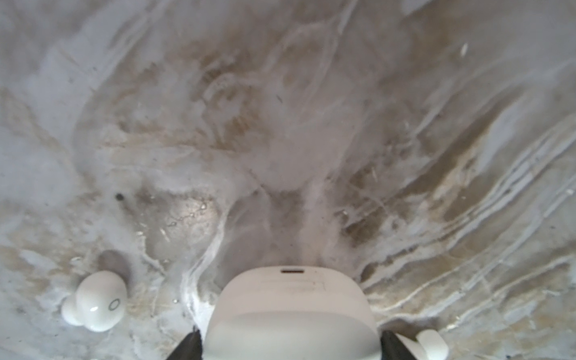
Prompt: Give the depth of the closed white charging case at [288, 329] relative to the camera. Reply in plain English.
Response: The closed white charging case at [288, 329] is at a depth of 8.1 centimetres.

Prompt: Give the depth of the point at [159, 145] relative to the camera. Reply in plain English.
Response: The point at [159, 145] is at a depth of 8.7 centimetres.

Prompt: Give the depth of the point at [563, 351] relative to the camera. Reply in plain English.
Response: The point at [563, 351] is at a depth of 12.1 centimetres.

